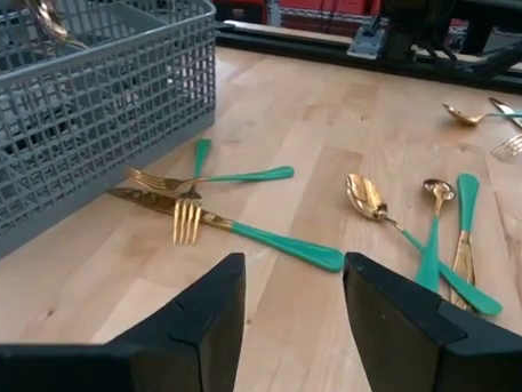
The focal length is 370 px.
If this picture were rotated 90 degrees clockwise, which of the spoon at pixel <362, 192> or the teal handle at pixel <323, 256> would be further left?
The teal handle.
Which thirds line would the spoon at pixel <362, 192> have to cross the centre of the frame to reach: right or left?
Left.
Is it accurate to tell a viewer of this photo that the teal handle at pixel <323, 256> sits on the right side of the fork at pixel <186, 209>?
Yes.
